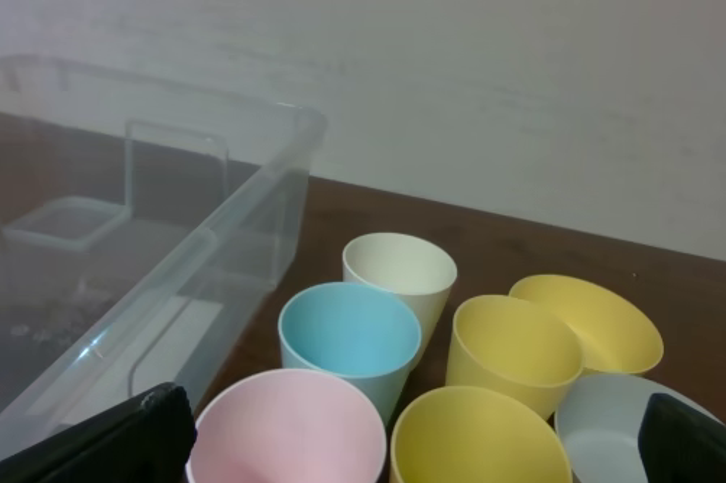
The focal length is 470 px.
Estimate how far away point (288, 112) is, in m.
0.40
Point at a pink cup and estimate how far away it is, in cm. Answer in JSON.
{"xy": [287, 460], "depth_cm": 23.8}
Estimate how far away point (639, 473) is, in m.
0.30
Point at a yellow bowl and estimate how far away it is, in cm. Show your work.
Pixel: (618, 333)
Edges: (546, 274), (645, 371)
Size in pixels = sqrt((645 - 546)^2 + (371 - 274)^2) = 139 px
Real size: about 10.7 cm
Distance from the camera = focal length * real size / size in pixels = 470 * 10.7 / 139 = 36.2 cm
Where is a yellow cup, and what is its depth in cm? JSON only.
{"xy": [479, 459], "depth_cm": 24.0}
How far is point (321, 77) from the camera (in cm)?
55.6
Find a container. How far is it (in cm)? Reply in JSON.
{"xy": [129, 174], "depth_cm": 43.5}
